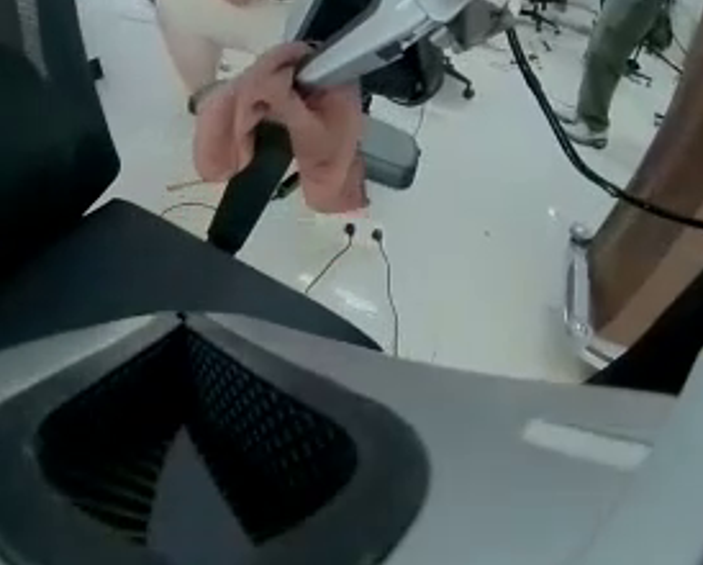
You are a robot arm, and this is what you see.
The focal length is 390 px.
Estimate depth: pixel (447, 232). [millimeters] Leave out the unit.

1357

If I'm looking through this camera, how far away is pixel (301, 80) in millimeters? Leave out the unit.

241

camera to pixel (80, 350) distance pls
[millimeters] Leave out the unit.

77

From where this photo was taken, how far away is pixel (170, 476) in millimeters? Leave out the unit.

350

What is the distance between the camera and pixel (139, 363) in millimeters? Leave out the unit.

88

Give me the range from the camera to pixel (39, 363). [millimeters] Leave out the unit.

68

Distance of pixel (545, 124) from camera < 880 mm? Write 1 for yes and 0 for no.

0

